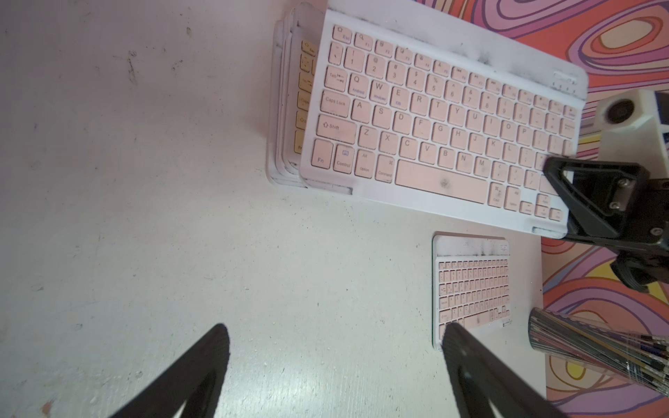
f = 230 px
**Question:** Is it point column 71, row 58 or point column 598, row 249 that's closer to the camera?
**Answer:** point column 71, row 58

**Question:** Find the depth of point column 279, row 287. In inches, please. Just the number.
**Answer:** 8.2

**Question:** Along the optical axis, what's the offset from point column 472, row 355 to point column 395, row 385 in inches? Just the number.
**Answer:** 7.9

